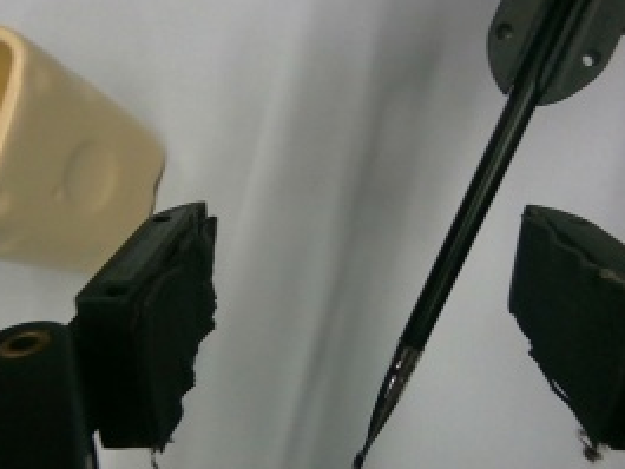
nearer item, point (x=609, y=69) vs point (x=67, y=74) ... Point (x=67, y=74)
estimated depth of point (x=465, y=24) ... 26.2 cm
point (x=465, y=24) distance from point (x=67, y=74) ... 19.2 cm
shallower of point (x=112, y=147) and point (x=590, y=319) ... Point (x=590, y=319)
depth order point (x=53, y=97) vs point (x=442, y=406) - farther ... Point (x=442, y=406)
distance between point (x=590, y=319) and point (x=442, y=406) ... 17.0 cm
